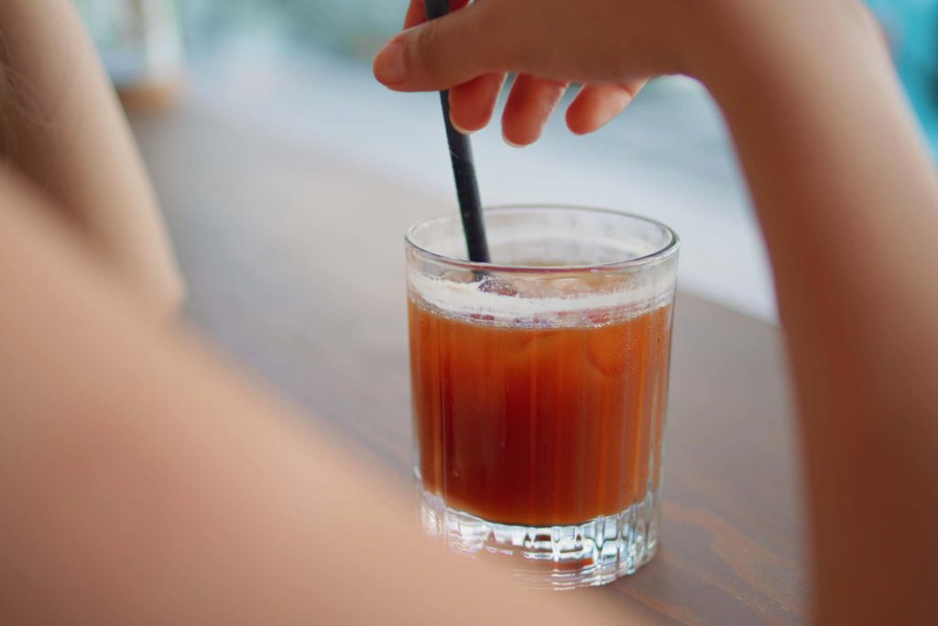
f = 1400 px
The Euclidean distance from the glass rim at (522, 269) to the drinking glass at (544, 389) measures 3.8 centimeters.
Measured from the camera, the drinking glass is 40.3 centimeters away.
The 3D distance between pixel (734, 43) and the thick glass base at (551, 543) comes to 16.5 centimeters.
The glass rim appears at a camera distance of 38.7 centimeters.
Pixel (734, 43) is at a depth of 31.7 centimeters.
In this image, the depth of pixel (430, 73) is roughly 38.9 centimeters.
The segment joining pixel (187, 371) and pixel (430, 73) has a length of 13.2 centimeters.
